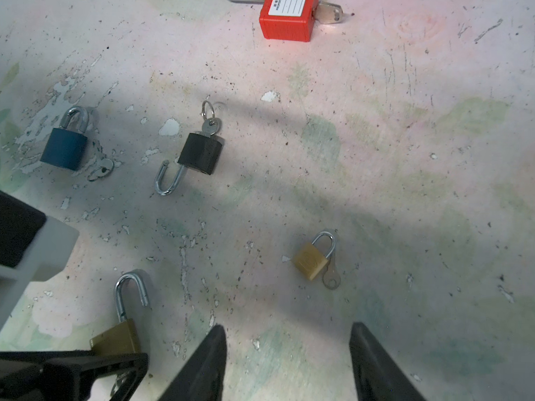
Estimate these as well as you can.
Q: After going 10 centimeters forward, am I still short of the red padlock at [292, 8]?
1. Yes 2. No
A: 1
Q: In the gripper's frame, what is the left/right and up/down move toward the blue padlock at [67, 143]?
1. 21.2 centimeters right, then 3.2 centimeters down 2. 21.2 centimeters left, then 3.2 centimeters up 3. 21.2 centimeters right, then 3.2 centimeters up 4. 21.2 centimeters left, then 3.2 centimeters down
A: 2
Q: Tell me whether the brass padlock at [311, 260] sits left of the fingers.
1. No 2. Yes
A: 1
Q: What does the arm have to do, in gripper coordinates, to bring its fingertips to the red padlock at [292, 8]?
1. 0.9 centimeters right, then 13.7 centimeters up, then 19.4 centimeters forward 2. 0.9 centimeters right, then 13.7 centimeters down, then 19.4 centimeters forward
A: 1
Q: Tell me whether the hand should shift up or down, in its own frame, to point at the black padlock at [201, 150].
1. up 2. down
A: 1
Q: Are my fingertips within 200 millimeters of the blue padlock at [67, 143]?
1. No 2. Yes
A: 1
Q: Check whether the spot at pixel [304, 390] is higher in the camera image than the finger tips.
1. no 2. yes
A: 1
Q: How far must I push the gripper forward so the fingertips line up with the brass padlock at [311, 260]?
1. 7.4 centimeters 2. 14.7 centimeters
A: 1
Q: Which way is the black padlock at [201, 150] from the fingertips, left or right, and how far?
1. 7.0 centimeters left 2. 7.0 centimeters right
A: 1
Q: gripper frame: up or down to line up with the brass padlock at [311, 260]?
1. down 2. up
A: 1
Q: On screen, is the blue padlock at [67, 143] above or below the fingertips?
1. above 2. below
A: 1
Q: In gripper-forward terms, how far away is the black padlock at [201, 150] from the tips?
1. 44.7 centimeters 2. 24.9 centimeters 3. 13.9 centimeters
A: 3
